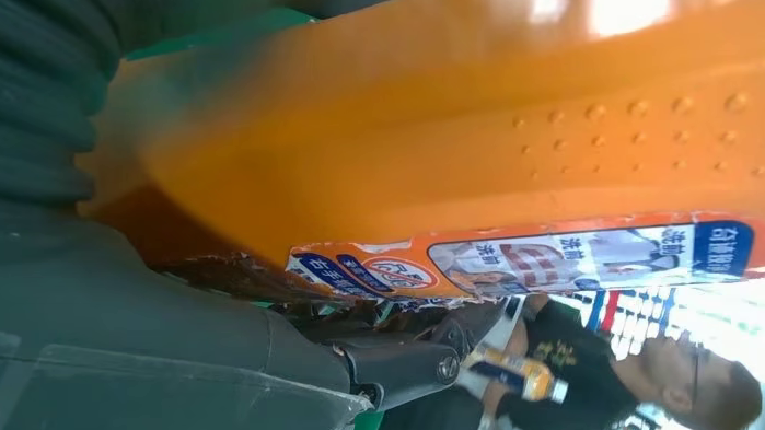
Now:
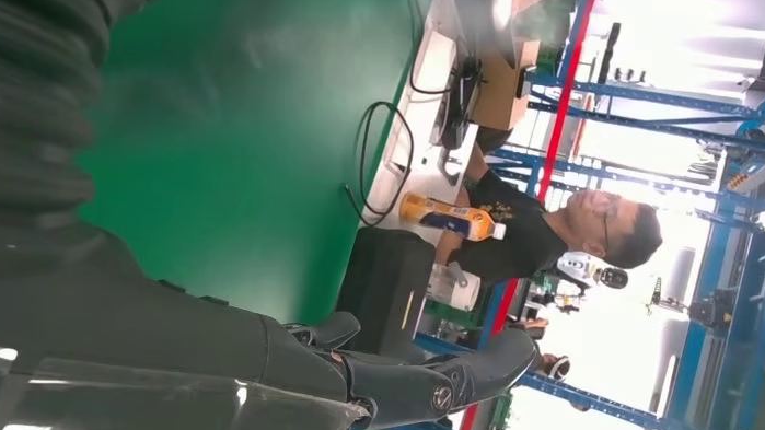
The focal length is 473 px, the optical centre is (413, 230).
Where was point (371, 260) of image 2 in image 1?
[408, 420]
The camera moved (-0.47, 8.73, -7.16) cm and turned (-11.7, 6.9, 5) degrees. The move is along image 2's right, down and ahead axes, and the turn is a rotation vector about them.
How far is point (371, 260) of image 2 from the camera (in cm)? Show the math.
Same point in image 1: (408, 420)
Lens distortion: small
Corrected for the turn = (408, 420) rotated by (11.7, -6.9, -5) degrees = (364, 318)
Shift in y = 318 - 260 = 58 px
Pixels from centre = 318 - 230 = 88 px
Depth = (focal length * move down - pixels from centre * move ahead) / shift = (473 * 8.73 - 88 * (-7.16)) / 58 = (4129.29 - (-630.08)) / 58 = 4759.37 / 58 = 82.1 cm
